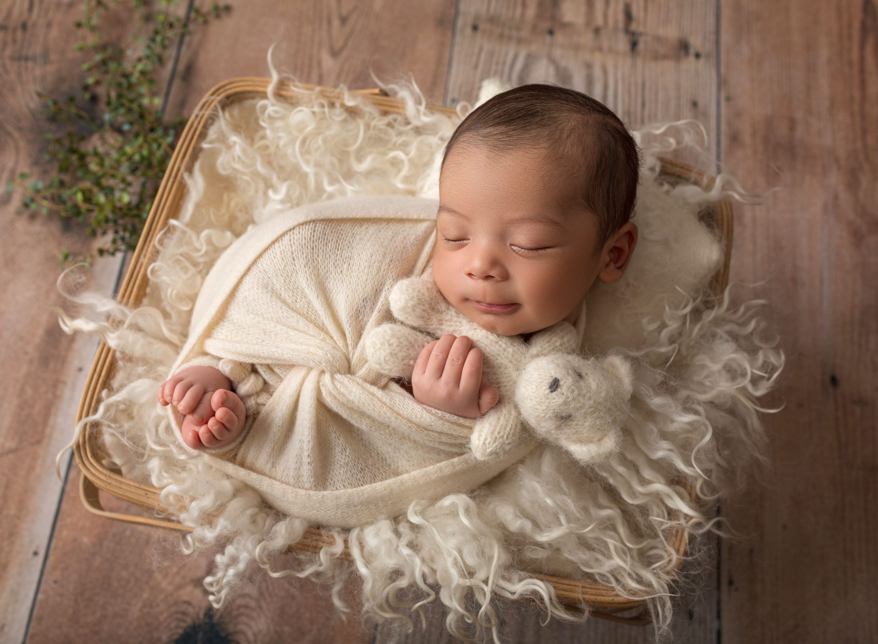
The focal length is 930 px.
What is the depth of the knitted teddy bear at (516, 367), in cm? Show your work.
Opposite edges: (365, 338), (621, 432)
Physical span ≈ 13.5 cm
Span in pixels = √((621 − 365)² + (432 − 338)²) = 273 px
Depth = focal length × physical span ÷ span in pixels = 930 × 13.5 ÷ 273 = 46.0 cm
